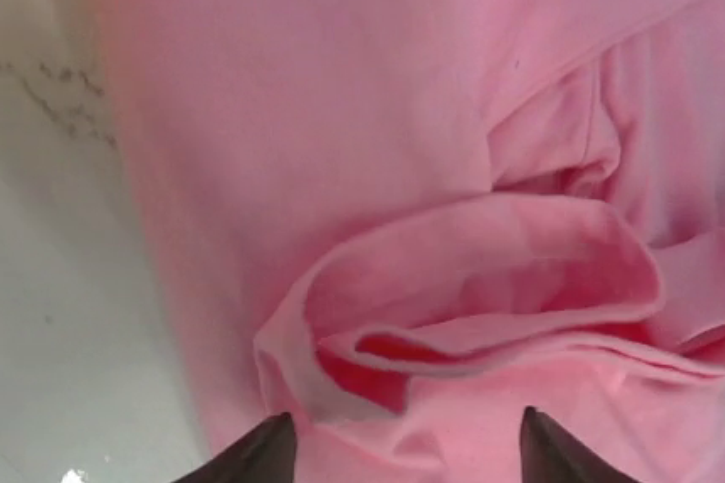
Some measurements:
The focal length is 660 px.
1. How far should the end effector advance along its axis to be level with the pink t-shirt seen at (369, 102)? I need it in cm. Format: JSON
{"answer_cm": 5.8}
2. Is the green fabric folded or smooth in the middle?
The fabric is pink, and it's folded there.
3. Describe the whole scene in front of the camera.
A crumpled pink piece of fabric with folds and hems covers most of the view. It lies on a pale surface with some darker markings, visible at the left. Two dark gripper tips show at the bottom edge.
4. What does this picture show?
A close view of rumpled pink fabric on a pale surface, with two dark gripper tips at the bottom.
